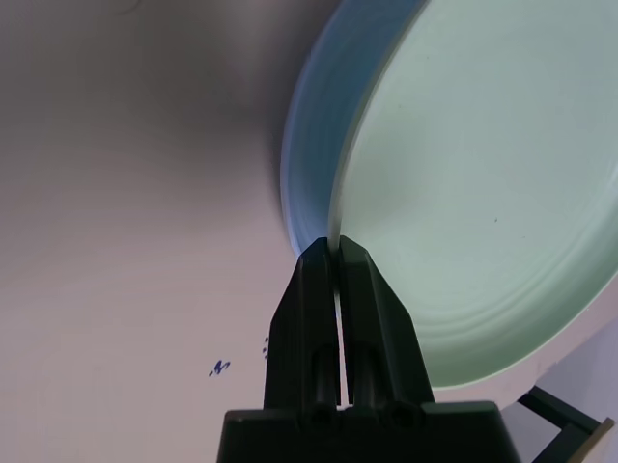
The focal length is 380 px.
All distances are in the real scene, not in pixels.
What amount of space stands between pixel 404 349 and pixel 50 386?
138mm

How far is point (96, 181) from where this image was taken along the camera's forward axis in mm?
132

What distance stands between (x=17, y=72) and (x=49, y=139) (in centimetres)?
2.0

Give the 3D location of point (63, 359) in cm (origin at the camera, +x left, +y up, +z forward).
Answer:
(9.2, -4.9, 14.3)

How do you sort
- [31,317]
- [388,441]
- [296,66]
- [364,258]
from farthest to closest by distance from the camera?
[296,66], [31,317], [364,258], [388,441]

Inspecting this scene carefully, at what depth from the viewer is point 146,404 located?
0.169m

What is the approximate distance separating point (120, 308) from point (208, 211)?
0.170ft

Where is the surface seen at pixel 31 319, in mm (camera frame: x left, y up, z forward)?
(97, -32, 133)

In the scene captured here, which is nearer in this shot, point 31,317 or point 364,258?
point 364,258

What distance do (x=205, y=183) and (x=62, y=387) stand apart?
0.319ft

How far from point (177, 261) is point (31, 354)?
61 mm

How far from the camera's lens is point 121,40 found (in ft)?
0.409

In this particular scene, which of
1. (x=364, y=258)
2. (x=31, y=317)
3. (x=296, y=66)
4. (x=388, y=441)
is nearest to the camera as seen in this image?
(x=388, y=441)

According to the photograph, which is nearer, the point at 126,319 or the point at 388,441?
the point at 388,441

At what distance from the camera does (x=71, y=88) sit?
121mm

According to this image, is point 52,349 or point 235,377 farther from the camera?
point 235,377

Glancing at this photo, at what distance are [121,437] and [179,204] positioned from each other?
10.9 cm

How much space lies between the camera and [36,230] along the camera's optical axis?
4.98 inches

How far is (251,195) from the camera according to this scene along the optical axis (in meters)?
0.168

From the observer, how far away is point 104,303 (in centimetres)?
14.6

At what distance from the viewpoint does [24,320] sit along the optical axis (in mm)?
132

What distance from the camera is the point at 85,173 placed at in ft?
0.427

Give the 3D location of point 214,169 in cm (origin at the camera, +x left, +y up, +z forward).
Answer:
(3.7, 2.5, 15.6)
